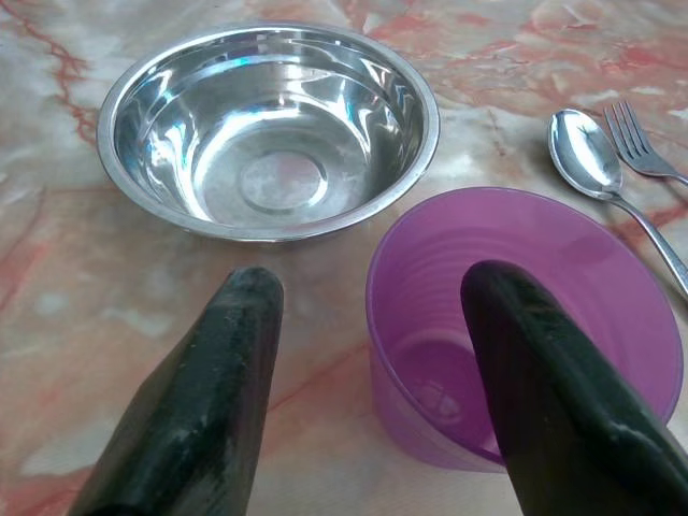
If I'm looking through this camera, how far away is the spot at [288, 278] (inches)?
7.9 in
What's the camera-distance offset of the spot at [145, 22] beyond the spot at [496, 276] (inches)?
9.0 in
Need depth of the spot at [591, 75] from the camera. Use inches.
12.0 in
How far is it from the spot at [145, 22] over to the spot at [327, 163] (inches)?
8.0 in
Which is farther out, the spot at [157, 170] or the spot at [327, 163]?
The spot at [327, 163]
How far back from the lens is the spot at [641, 242] (inches)?
8.7 in
Based on this photo, what's the distance between the spot at [496, 276] and the spot at [641, 242] (inches)?
7.0 in
